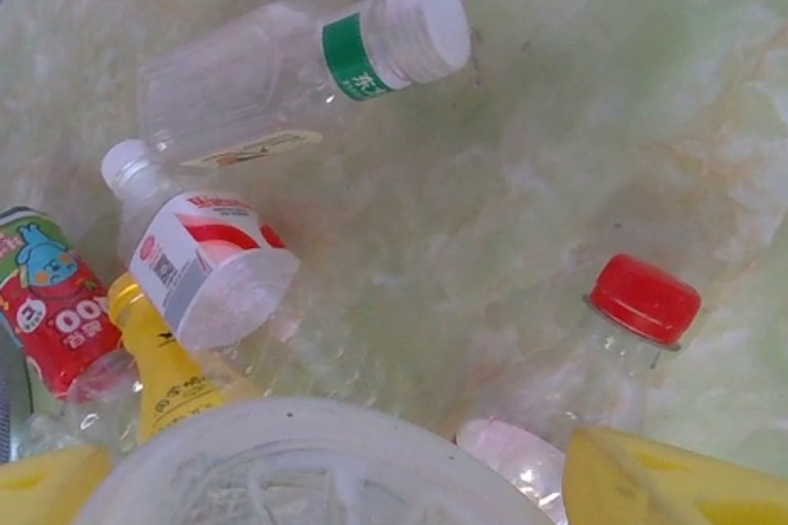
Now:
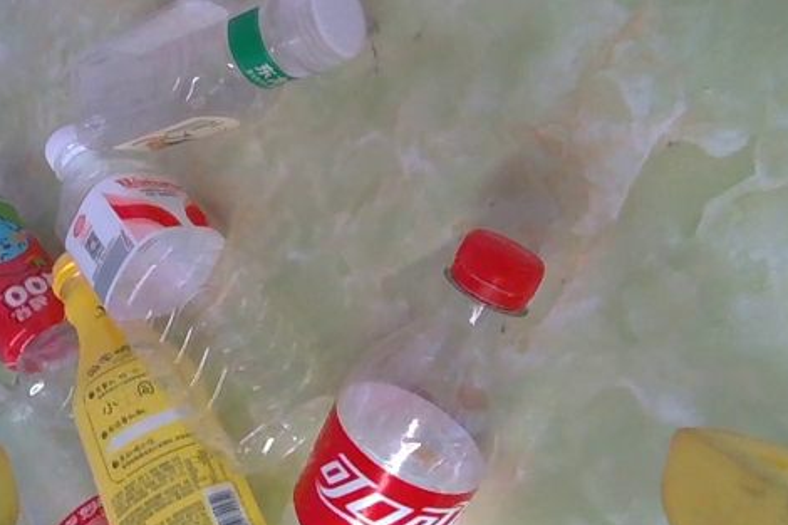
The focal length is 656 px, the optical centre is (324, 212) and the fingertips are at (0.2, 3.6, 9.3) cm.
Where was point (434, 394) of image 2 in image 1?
[558, 436]
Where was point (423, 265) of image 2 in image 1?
[535, 292]
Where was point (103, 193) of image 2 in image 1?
[174, 213]
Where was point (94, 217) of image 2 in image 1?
[165, 238]
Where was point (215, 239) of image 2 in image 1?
[291, 261]
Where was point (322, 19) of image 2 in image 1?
[433, 25]
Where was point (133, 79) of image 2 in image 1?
[210, 91]
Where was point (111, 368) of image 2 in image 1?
[182, 402]
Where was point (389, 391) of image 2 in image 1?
[509, 432]
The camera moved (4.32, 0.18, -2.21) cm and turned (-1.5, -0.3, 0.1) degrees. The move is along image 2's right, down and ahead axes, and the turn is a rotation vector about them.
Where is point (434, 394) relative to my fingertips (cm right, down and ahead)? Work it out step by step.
In image 1: (558, 436)
Lens distortion: small
Without the rotation = (558, 436) rotated by (1.5, 0.3, -0.1) degrees = (560, 417)
Parallax in x = 560 - 434 = 126 px
Pixels from centre = 560 - 324 = 236 px
Depth = (focal length × move right - pixels from centre × move ahead) / parallax = (656 × 4.32 - 236 × (-2.21)) / 126 = (2833.92 - (-521.56)) / 126 = 3355.48 / 126 = 26.6 cm
Right of the camera = (x - centre x) × depth / focal length = (434 - 324) × 26.6 / 656 = 4.5 cm
Down from the camera = (y - centre y) × depth / focal length = (394 - 212) × 26.6 / 656 = 7.4 cm
Offset = (right, down, depth) - fingertips = (4.5, 7.4, 26.6) - (0.2, 3.6, 9.3) = (4.3, 3.8, 17.3) cm
Between the fingers? no
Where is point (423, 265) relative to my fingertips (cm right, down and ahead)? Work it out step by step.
In image 1: (535, 292)
Lens distortion: small
Without the rotation = (535, 292) rotated by (1.5, 0.3, -0.1) degrees = (538, 274)
Parallax in x = 538 - 423 = 115 px
Pixels from centre = 538 - 324 = 214 px
Depth = (focal length × move right - pixels from centre × move ahead) / parallax = (656 × 4.32 - 214 × (-2.21)) / 115 = (2833.92 - (-472.94)) / 115 = 3306.86 / 115 = 28.8 cm
Right of the camera = (x - centre x) × depth / focal length = (423 - 324) × 28.8 / 656 = 4.3 cm
Down from the camera = (y - centre y) × depth / focal length = (265 - 212) × 28.8 / 656 = 2.3 cm
Offset = (right, down, depth) - fingertips = (4.3, 2.3, 28.8) - (0.2, 3.6, 9.3) = (4.1, -1.3, 19.5) cm
Between the fingers? no
